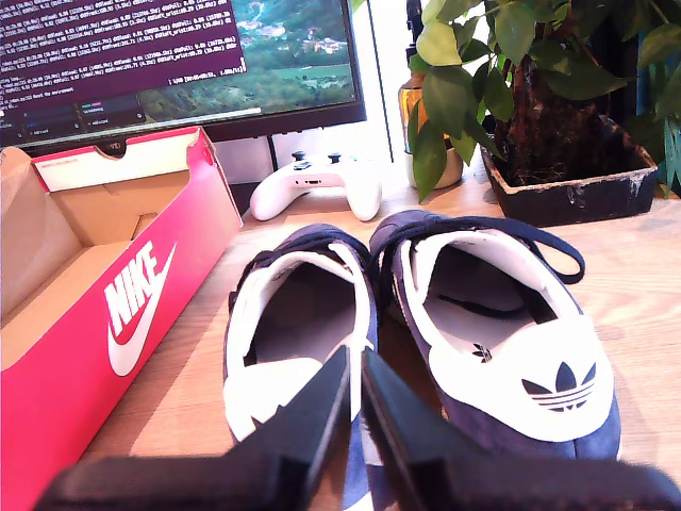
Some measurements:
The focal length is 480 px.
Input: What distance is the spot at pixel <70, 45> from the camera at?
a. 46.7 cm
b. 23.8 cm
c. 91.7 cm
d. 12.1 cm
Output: a
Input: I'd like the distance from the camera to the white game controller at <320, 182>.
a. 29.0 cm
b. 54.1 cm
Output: b
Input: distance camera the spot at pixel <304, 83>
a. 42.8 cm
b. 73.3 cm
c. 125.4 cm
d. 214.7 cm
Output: a
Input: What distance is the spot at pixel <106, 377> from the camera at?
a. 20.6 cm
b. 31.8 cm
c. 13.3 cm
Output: b
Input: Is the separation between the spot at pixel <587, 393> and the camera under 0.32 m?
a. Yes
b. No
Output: a
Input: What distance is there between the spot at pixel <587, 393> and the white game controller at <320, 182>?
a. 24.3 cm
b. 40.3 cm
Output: b
